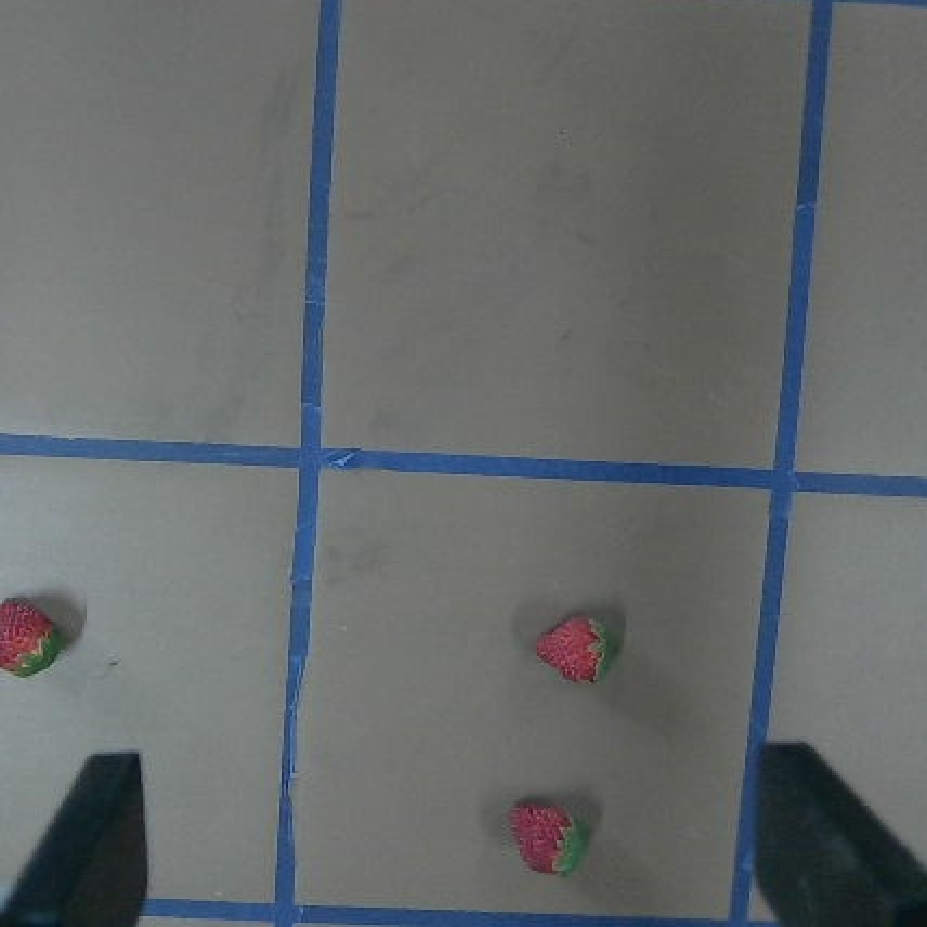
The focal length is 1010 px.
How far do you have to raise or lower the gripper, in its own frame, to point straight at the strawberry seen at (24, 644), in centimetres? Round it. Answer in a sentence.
The gripper should go 9 cm down.
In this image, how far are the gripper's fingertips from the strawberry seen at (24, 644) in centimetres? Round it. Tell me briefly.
Around 36 cm, I'd say.
